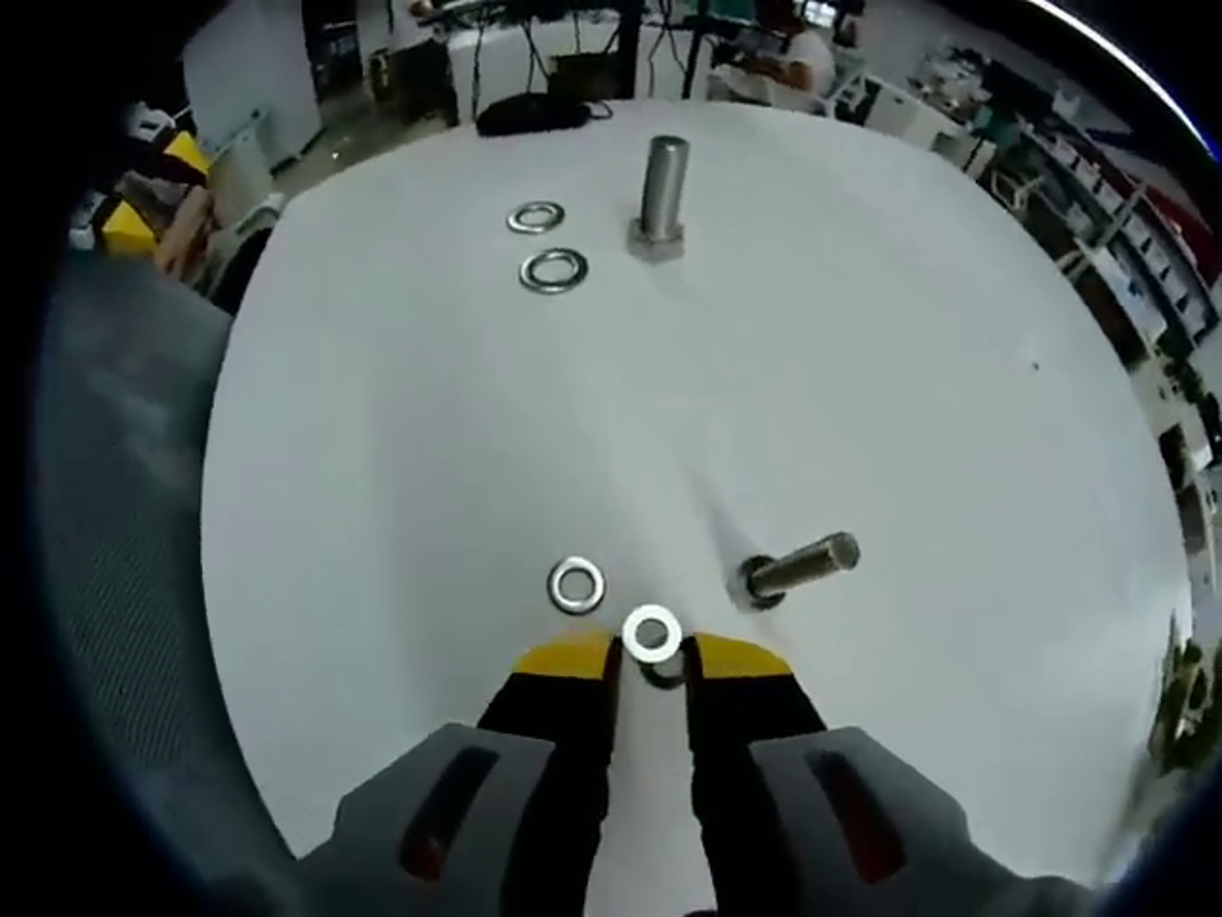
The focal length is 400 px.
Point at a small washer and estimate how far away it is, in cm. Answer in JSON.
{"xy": [575, 564], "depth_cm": 13.1}
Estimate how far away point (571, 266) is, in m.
0.193
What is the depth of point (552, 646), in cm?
9.2
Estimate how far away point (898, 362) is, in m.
0.188
